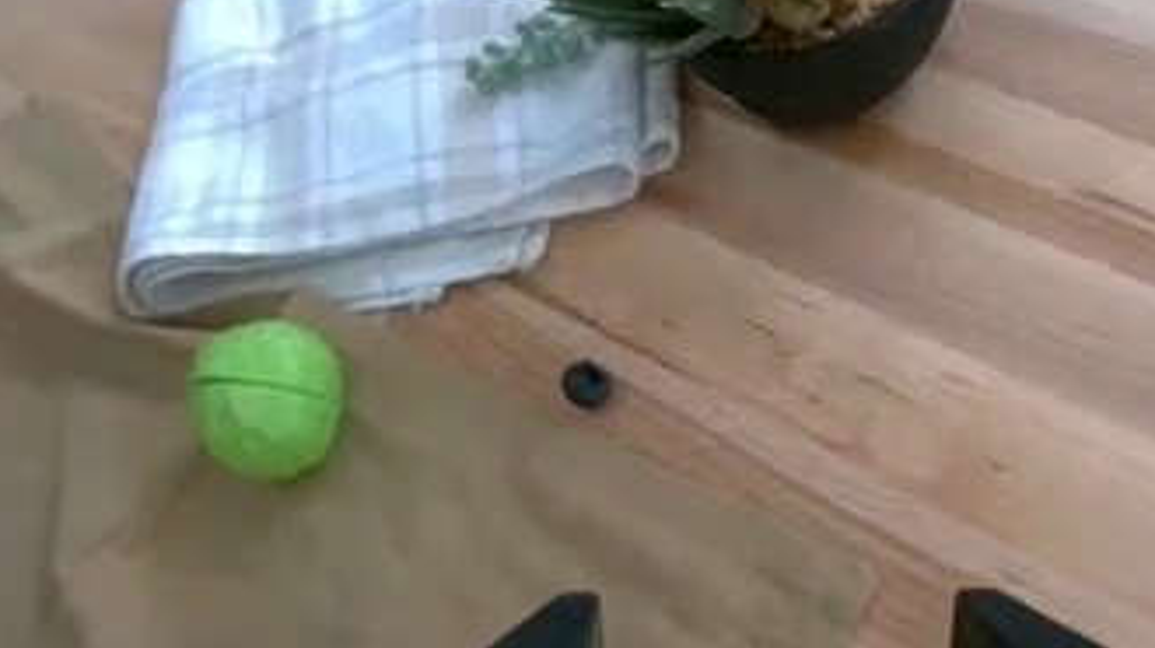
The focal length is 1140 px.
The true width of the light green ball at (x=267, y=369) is 4.7 centimetres.
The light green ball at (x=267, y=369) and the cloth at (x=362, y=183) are 8.1 centimetres apart.
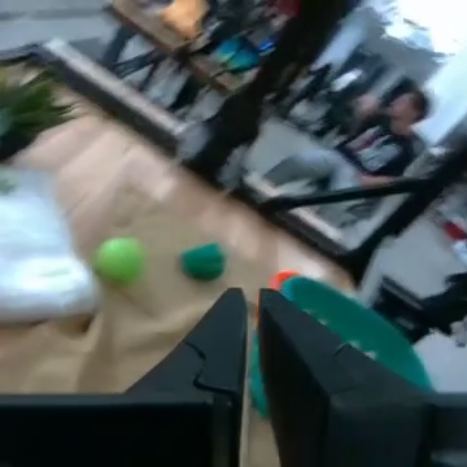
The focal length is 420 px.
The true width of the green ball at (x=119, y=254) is 5.0 centimetres.
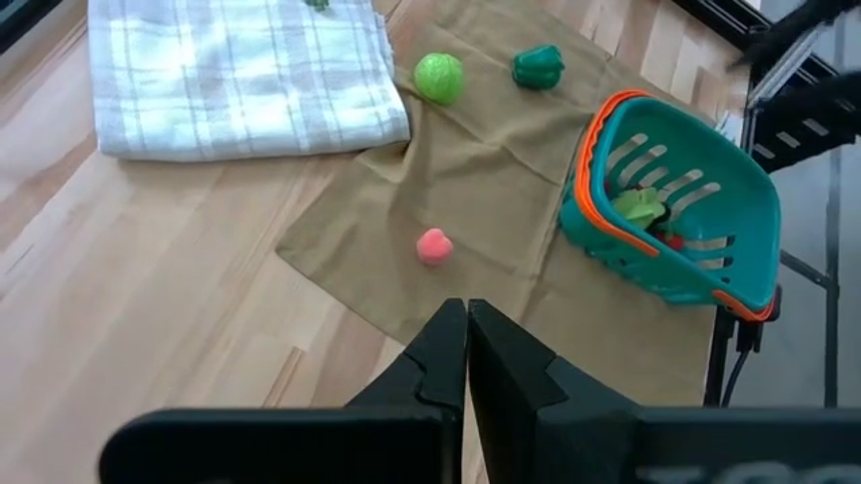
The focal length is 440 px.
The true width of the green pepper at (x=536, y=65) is 5.4 centimetres.
